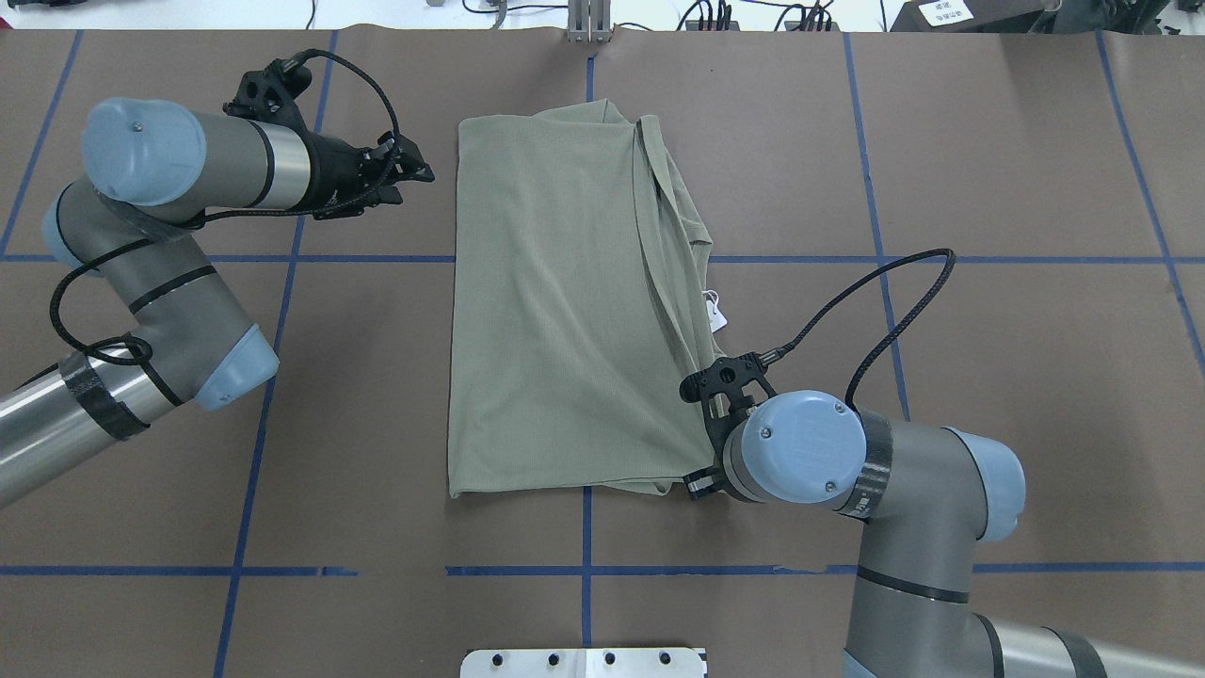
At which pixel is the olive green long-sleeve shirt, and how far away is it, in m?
(582, 251), 0.889 m
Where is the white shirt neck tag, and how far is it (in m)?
(717, 320), 0.862 m
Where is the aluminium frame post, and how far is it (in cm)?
(587, 21), 99.2 cm
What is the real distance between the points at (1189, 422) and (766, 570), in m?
0.574
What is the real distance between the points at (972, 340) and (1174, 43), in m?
0.651
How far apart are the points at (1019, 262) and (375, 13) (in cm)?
113.5
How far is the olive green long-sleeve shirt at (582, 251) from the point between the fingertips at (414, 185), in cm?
23.4
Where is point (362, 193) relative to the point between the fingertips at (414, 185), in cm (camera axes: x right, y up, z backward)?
-1.6, -3.7, 12.3
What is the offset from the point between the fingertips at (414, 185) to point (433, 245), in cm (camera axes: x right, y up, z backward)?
-1.1, -5.3, -12.8
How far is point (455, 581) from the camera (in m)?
0.754
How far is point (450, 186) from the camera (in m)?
0.936
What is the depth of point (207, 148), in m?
0.499
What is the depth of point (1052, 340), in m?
0.863
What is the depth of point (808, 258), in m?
0.903
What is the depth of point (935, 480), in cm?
45.3
